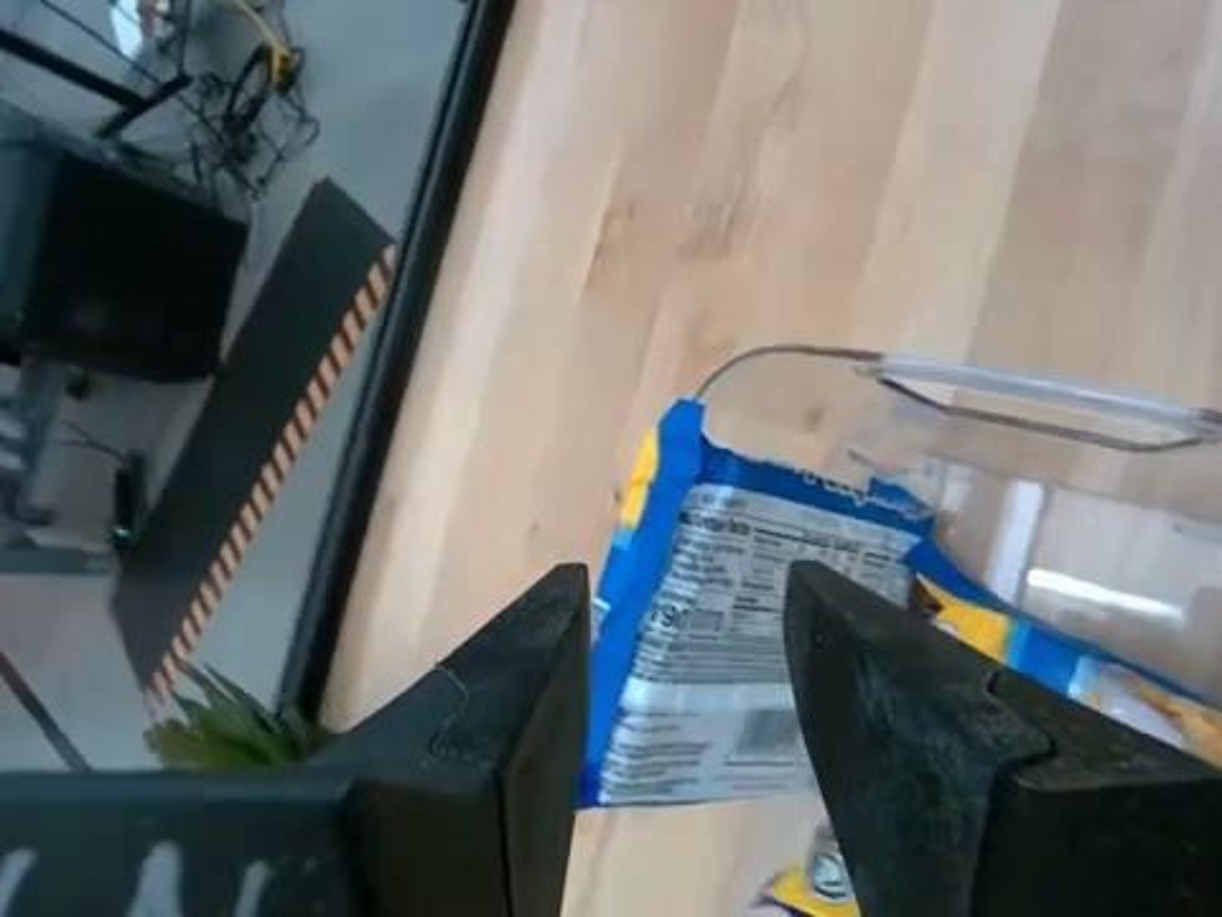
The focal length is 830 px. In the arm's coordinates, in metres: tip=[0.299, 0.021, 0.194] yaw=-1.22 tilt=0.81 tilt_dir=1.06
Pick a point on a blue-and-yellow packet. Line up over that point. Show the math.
Blue-and-yellow packet: at (724, 612)
Spot straight below the gripper: (995, 639)
Error right in the picture ≈ -0.048 m
Error up in the picture ≈ 0.006 m
Picture right, in the arm's axes = (cos(yaw), sin(yaw)) = (cos(-1.22), sin(-1.22)) = (0.344, -0.939)
Picture up, in the arm's axes = (-sin(yaw), cos(yaw)) = (0.939, 0.344)
Move = error right × picture right + error up × picture up = -0.048 × (0.344, -0.939) + 0.006 × (0.939, 0.344) = (-0.011, 0.047) m
Target = tip + move = (0.299, 0.021) + (-0.011, 0.047) = (0.288, 0.068) m
Distance to move = √((-0.011)² + 0.047²) = 0.048 m
Already lined up (within 0.02 m)? 0.048 ≥ 0.02, so no
